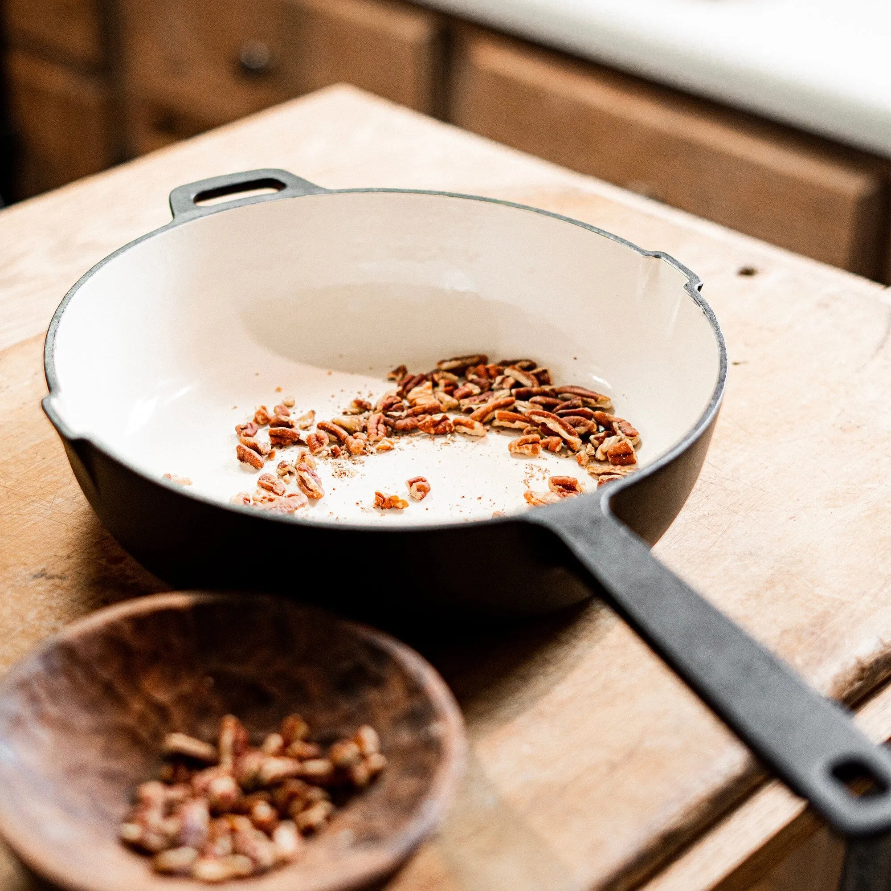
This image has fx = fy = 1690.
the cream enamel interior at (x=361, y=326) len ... 29.0 cm
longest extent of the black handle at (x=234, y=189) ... 7.1 cm
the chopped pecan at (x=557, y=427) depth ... 70.4 cm
